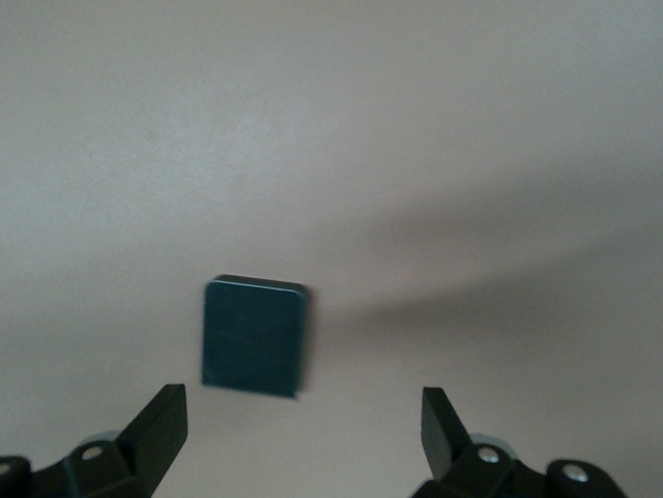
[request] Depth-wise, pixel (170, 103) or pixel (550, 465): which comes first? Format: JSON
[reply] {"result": "pixel (550, 465)"}
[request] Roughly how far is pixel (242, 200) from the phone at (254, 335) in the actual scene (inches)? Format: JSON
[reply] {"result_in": 3.7}
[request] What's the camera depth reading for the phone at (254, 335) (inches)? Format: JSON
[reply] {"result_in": 11.0}
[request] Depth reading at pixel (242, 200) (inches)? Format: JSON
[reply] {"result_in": 11.0}
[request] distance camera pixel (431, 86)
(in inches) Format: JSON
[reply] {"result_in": 10.1}
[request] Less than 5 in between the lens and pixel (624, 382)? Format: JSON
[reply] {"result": false}
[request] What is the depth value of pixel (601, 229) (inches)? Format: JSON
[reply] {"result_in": 10.3}
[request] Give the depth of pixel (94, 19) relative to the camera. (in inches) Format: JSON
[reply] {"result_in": 10.5}
